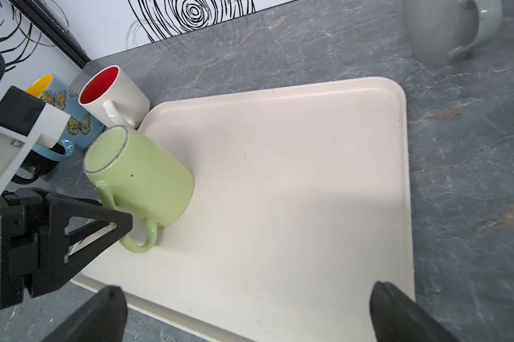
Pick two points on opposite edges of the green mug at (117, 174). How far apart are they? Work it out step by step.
True span ≈ 11.7 cm
Edge pixels: (88, 148), (172, 221)
Apparent span = √((172 − 88)² + (221 − 148)²) = 111 px
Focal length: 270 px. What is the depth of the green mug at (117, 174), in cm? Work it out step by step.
Distance from the camera = focal length × true span ÷ apparent span = 270 × 11.7 ÷ 111 = 28.5 cm
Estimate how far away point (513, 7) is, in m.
0.289
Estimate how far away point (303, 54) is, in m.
0.394
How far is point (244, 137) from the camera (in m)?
0.347
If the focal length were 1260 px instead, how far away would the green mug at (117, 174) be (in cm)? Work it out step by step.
Distance from the camera = focal length × true span ÷ apparent span = 1260 × 11.7 ÷ 111 = 132.8 cm
